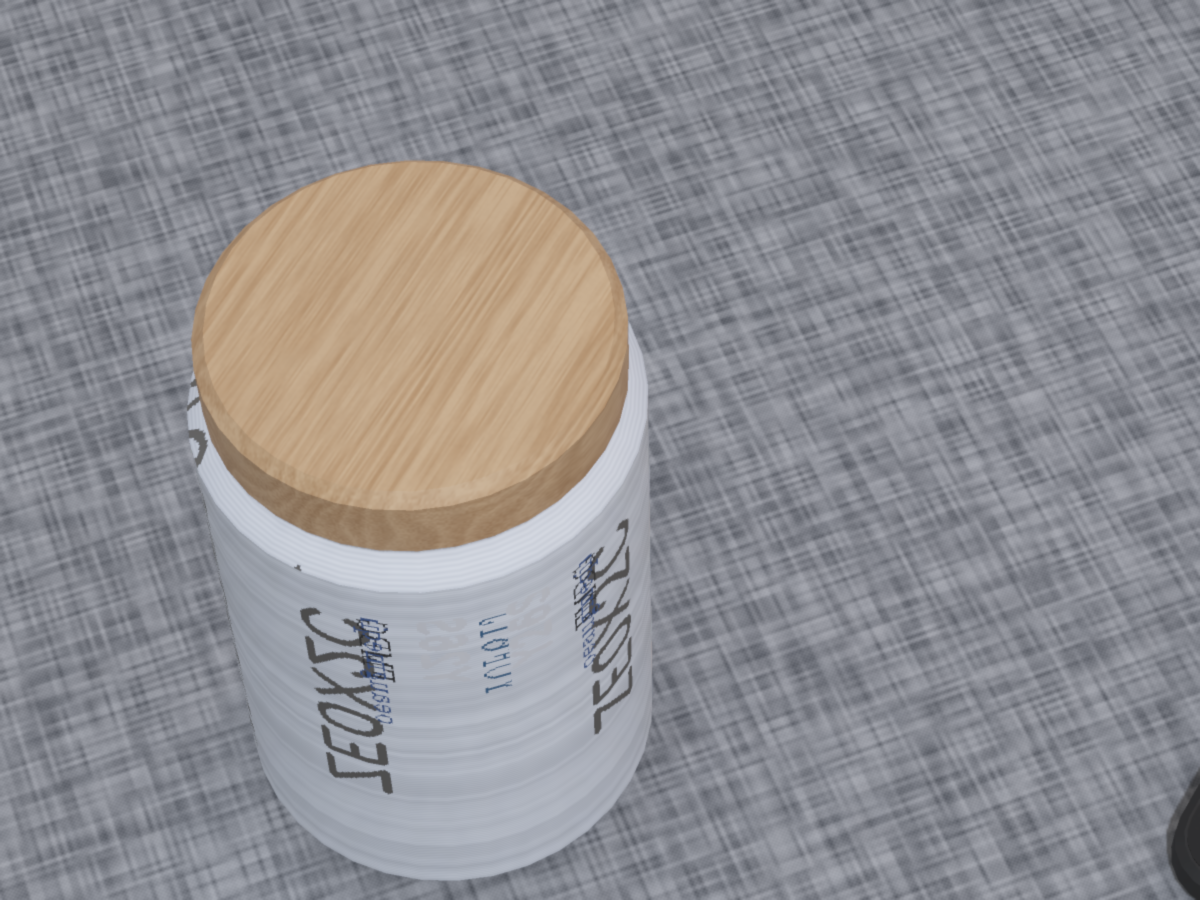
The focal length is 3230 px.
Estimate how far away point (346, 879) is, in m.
0.570
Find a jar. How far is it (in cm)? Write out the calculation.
Pixel: (430, 513)
Endpoints: (207, 523), (649, 517)
Apparent span = √((649 − 207)² + (523 − 517)²) = 442 px
Actual span ≈ 7.1 cm
Distance from the camera = focal length × actual span / apparent span = 3230 × 7.1 / 442 = 51.9 cm
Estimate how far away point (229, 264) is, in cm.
49.7
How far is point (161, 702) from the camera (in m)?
0.592
